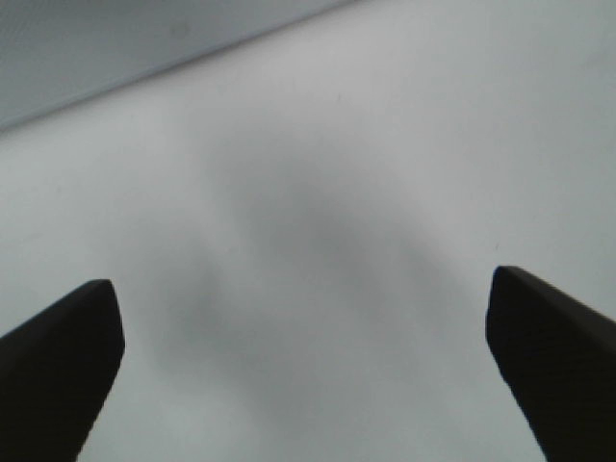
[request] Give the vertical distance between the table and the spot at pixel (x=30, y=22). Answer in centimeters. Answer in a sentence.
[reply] Its height is 6.7 cm.
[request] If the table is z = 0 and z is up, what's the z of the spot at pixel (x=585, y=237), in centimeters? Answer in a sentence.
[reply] Its height is 0.0 cm.
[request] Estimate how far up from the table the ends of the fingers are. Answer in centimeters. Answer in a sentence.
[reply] The tips are 11.3 cm up.
